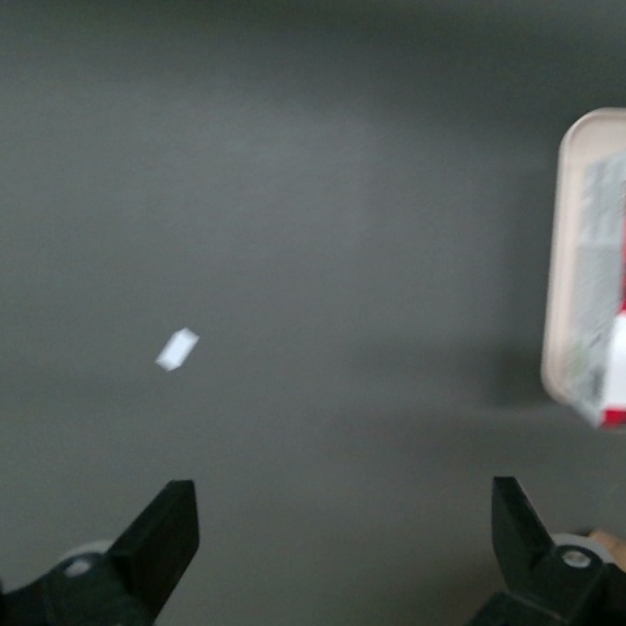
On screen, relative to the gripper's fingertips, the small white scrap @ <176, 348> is higher.
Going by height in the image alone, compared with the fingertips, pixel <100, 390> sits higher.
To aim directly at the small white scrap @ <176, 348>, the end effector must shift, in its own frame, down.
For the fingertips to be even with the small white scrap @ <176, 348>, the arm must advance 0.321 meters.
